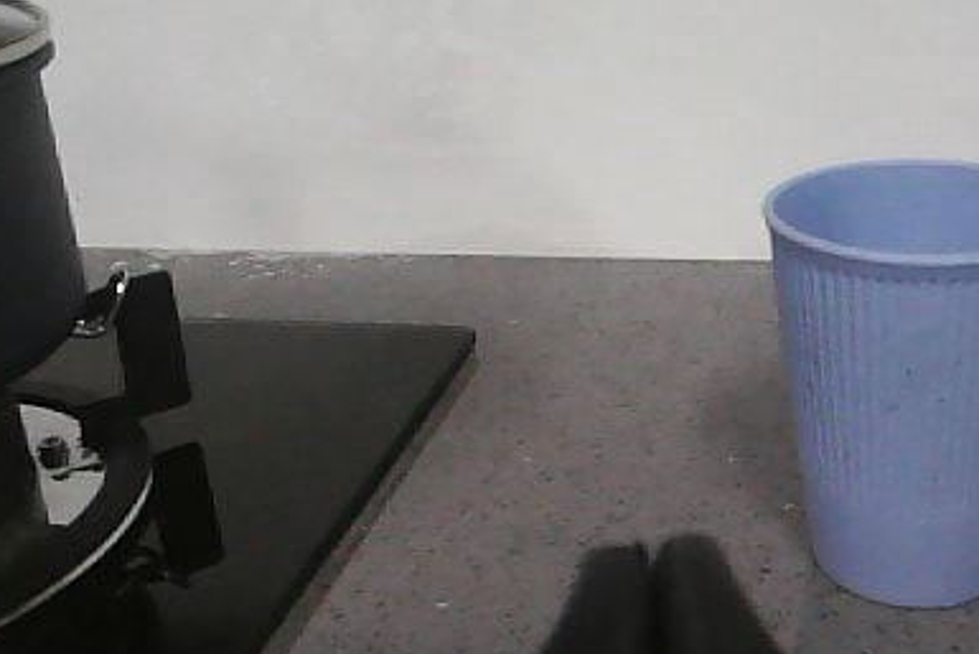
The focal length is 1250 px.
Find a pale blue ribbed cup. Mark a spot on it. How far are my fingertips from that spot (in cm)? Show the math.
Where the fingertips would meet: at (680, 634), depth ≈ 11.7 cm
Pale blue ribbed cup: at (924, 271), depth ≈ 28.4 cm
Ahead = object depth - fingertip depth = 28.4 - 11.7 = 16.7 cm
Right of the fingertips ≈ 6.0 cm
Down from the fingertips ≈ -3.6 cm
Straight-line distance = √(ahead² + right² + down²) = √(16.7² + 6.0² + (-3.6)²) = 18.1 cm
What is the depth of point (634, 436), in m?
0.438
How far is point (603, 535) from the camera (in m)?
0.379
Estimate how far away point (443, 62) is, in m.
0.573
